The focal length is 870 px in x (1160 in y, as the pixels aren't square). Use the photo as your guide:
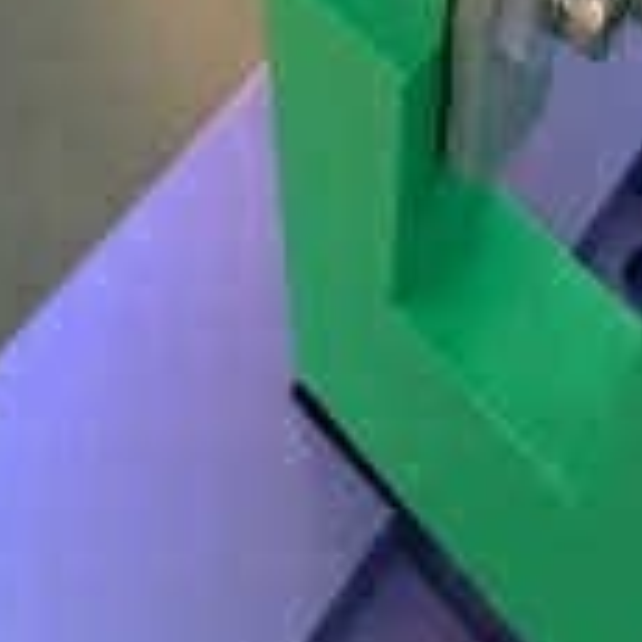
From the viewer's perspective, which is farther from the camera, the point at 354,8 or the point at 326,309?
the point at 326,309

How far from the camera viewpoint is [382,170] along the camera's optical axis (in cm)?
14.0

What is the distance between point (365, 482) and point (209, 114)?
0.497 feet

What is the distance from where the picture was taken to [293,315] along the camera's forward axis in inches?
7.76

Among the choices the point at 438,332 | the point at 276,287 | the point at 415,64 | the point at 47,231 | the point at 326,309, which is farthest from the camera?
the point at 47,231

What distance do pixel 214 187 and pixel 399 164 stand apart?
4.47 inches

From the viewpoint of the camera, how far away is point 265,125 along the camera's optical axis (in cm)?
24.7

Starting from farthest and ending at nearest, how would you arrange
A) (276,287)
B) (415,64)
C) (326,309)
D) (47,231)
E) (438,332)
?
(47,231) → (276,287) → (326,309) → (438,332) → (415,64)

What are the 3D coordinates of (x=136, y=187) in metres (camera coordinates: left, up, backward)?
(0.065, 0.036, -0.311)

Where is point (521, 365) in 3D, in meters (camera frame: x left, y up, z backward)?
(-0.036, -0.006, -0.156)

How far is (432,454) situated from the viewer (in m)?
0.177

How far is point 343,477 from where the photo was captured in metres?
0.207

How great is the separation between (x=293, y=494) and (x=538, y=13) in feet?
0.385

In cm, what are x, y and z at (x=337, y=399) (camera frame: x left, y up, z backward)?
(-0.4, -1.3, -19.9)

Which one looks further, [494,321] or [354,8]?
[494,321]

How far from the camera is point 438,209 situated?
0.154 metres

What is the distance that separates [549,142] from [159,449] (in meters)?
0.121

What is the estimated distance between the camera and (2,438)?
219 mm

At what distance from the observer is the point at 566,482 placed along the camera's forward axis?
5.79 inches

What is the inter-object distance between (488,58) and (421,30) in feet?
0.038

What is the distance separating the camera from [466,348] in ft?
0.515

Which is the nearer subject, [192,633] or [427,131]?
[427,131]
